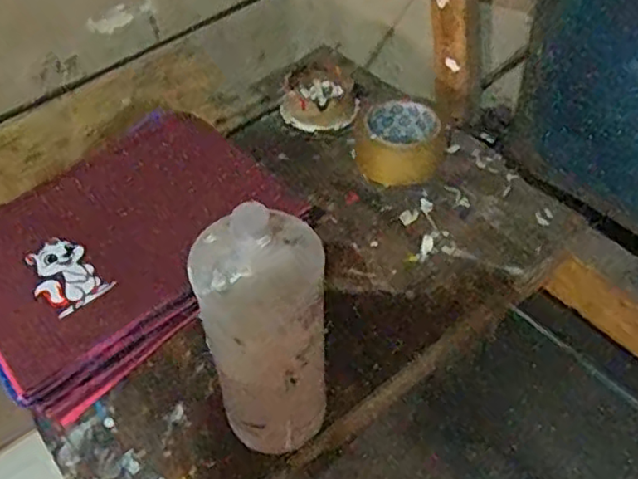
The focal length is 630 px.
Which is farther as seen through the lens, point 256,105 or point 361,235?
point 256,105

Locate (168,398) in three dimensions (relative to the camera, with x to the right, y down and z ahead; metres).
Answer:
(-0.132, 0.139, 0.545)

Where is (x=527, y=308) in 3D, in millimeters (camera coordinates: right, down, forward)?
(203, 67, 625)

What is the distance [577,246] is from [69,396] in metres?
0.505

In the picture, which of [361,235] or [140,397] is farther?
[361,235]

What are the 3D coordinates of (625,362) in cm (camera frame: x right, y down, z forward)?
(29.1, 11.7, 61.3)

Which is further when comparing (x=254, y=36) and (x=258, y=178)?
(x=254, y=36)

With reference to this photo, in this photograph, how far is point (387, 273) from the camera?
63.5cm

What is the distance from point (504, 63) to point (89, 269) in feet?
1.686

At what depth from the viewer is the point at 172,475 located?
1.639 ft

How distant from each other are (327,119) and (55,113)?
0.346 m

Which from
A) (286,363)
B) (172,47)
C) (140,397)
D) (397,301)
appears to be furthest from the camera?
(172,47)

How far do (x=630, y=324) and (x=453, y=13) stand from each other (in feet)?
1.229

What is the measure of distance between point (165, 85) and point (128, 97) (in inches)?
2.18

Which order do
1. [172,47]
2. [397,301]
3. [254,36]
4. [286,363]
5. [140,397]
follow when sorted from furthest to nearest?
[254,36] → [172,47] → [397,301] → [140,397] → [286,363]

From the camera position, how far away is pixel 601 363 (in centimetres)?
61.3

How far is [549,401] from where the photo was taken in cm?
58.6

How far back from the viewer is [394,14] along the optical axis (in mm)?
870

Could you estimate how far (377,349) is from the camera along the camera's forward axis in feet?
1.886

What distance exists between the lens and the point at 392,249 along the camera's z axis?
656 mm

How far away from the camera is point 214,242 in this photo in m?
0.375

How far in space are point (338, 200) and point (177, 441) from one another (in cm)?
30.9

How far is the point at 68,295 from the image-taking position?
553 mm
